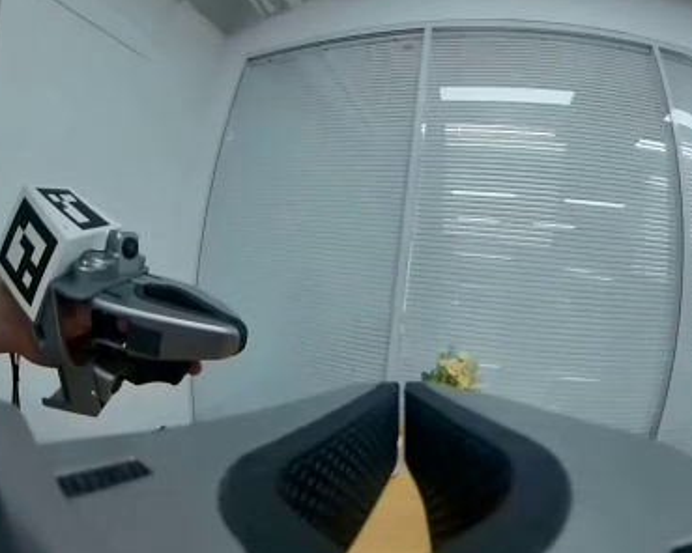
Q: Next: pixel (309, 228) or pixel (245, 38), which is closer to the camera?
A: pixel (309, 228)
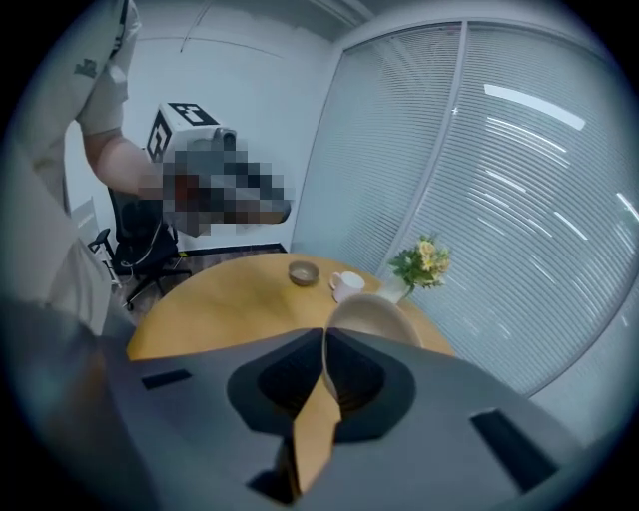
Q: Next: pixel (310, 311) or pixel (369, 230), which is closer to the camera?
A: pixel (310, 311)
